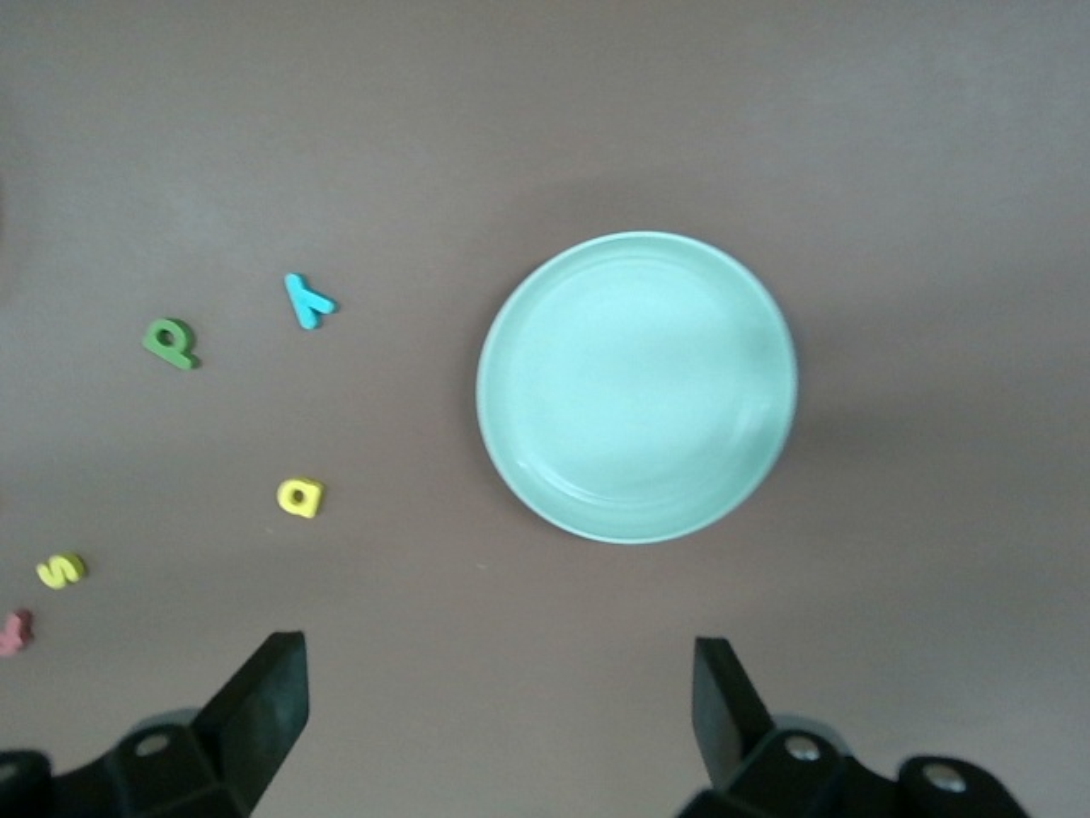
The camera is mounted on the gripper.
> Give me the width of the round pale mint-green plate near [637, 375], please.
19.9 cm.
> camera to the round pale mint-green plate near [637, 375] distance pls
43.1 cm.
